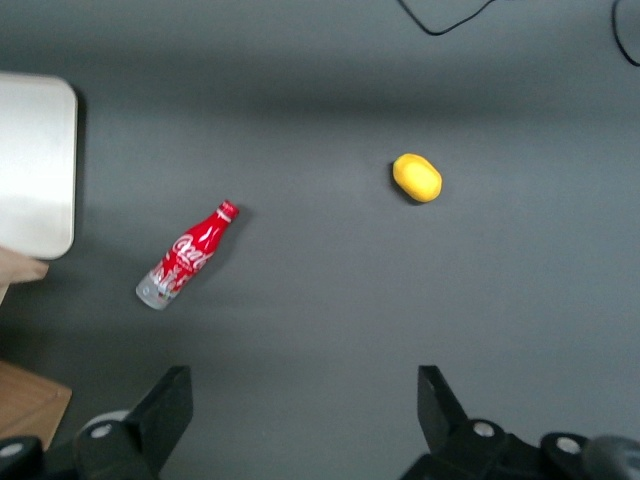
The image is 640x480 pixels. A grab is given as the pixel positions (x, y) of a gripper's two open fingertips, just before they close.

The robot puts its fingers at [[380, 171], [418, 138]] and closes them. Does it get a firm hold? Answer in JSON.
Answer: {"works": false, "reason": "slips"}

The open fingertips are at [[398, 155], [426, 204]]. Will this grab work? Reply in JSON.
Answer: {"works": true}

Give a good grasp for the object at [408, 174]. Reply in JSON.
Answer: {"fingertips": [[398, 195], [431, 162]]}

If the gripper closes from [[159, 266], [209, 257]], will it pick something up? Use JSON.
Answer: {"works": false, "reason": "too_narrow"}

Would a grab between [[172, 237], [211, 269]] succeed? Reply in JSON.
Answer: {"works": true}

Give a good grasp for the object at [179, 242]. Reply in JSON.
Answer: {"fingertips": [[174, 237], [209, 270]]}

